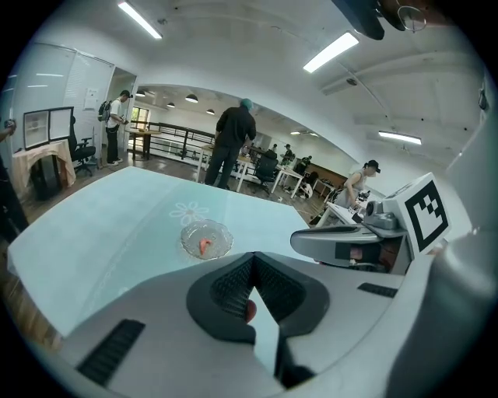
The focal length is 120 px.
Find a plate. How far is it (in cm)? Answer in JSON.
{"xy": [201, 230], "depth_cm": 36.7}
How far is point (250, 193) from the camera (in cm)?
268.1
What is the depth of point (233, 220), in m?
0.495
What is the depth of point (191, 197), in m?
0.534
